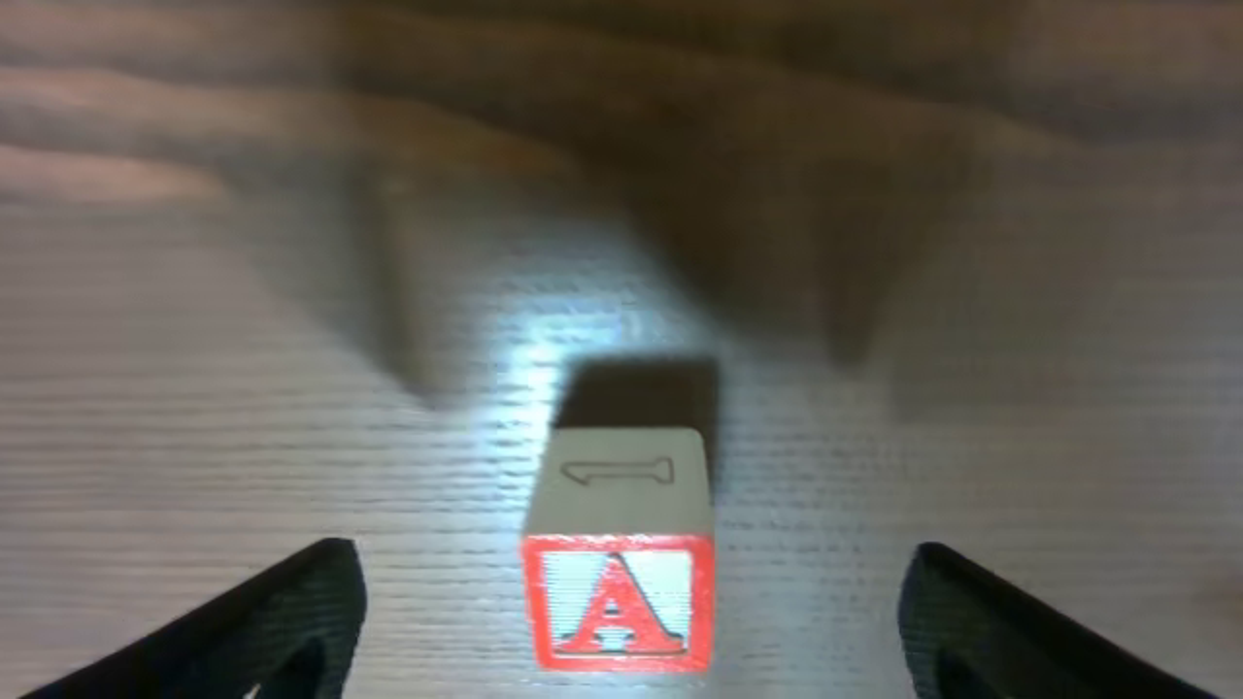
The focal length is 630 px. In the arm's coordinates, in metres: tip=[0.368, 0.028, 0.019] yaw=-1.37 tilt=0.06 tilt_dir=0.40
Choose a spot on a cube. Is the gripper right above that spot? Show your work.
Cube: at (616, 564)
Spot straight below the gripper: (620, 573)
Gap right in the image ~ 0.000 m
Gap up in the image ~ 0.003 m
Image right, in the arm's axes = (cos(yaw), sin(yaw)) = (cos(-1.37), sin(-1.37)) = (0.199, -0.980)
Image up, in the arm's axes = (-sin(yaw), cos(yaw)) = (0.980, 0.199)
Move = gap right * image right + gap up * image up = 0.000 * (0.199, -0.980) + 0.003 * (0.980, 0.199) = (0.003, 0.001) m
Goal = tip + move = (0.368, 0.028) + (0.003, 0.001) = (0.371, 0.029) m
Distance to move = sqrt(0.003**2 + 0.001**2) = 0.003 m
Lined up (within 0.02 m)? 0.003 < 0.02, so yes
